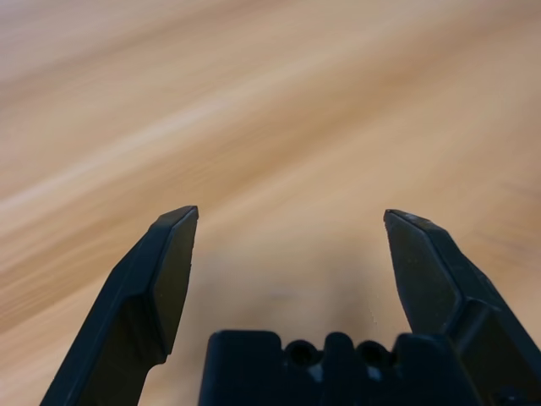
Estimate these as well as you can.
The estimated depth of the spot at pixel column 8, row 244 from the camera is 20.1 centimeters.
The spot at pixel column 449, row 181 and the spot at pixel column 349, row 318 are 10.7 centimeters apart.
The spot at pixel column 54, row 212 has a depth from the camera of 21.0 centimeters.
